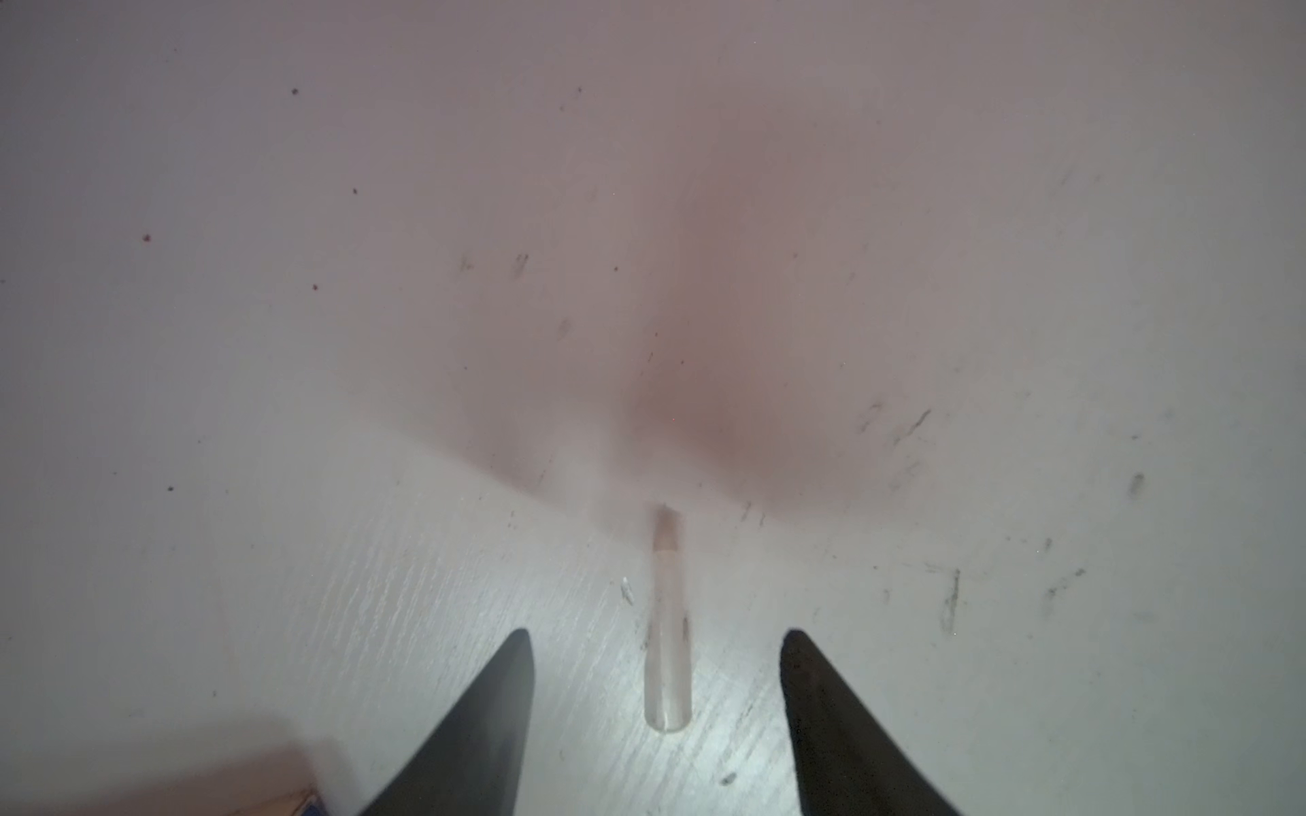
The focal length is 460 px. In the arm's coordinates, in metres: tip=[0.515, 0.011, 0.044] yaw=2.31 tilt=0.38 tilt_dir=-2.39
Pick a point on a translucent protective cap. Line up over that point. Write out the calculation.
Translucent protective cap: pixel (662, 635)
Going straight down, the gripper lands at: (655, 592)
Gap right in the picture ~ 0.001 m
Gap up in the picture ~ -0.012 m
Picture right, in the arm's axes = (cos(yaw), sin(yaw)) = (cos(2.31), sin(2.31)) = (-0.674, 0.739)
Picture up, in the arm's axes = (-sin(yaw), cos(yaw)) = (-0.739, -0.674)
Move = gap right * picture right + gap up * picture up = 0.001 * (-0.674, 0.739) + (-0.012) * (-0.739, -0.674) = (0.008, 0.009) m
Goal = tip + move = (0.515, 0.011) + (0.008, 0.009) = (0.523, 0.020) m
Distance to move = sqrt(0.008**2 + 0.009**2) = 0.012 m
Already lined up (within 0.02 m)? 0.012 < 0.02, so yes
